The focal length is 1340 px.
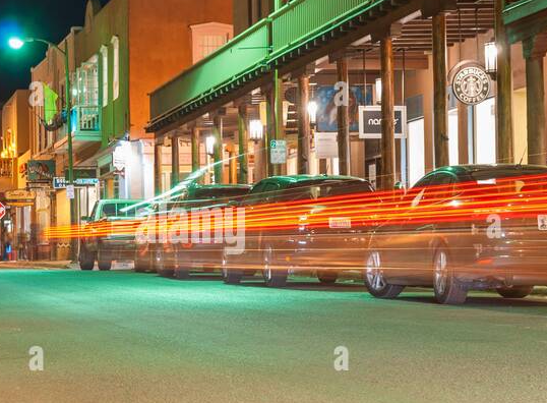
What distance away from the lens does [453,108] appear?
1199 inches

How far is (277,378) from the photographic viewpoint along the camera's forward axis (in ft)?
30.9

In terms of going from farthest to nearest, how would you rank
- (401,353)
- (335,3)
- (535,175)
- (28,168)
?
(28,168) → (335,3) → (535,175) → (401,353)

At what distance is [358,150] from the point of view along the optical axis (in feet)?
120

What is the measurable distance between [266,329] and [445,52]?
46.9ft

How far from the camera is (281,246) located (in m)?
23.5

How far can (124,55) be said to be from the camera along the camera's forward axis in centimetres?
5564

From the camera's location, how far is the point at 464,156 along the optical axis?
30.2 metres

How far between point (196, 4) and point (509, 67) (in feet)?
106

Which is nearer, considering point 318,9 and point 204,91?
point 318,9

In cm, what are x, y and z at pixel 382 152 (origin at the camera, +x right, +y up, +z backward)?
(235, 106, -2924)

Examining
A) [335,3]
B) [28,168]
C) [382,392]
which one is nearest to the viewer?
[382,392]

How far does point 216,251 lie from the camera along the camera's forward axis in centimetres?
2662

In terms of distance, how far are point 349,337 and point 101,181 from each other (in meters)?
48.4

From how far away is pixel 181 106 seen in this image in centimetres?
4395

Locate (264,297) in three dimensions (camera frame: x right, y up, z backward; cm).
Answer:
(-13, -144, -2000)

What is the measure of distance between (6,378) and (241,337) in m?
3.42

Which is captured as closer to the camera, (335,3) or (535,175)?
(535,175)

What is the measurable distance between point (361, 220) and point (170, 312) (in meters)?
4.90

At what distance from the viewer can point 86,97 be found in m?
63.7

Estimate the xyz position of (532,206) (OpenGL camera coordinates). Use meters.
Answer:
(3.07, -0.06, -16.13)

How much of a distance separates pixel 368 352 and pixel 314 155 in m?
21.9

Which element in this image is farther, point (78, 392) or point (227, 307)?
point (227, 307)
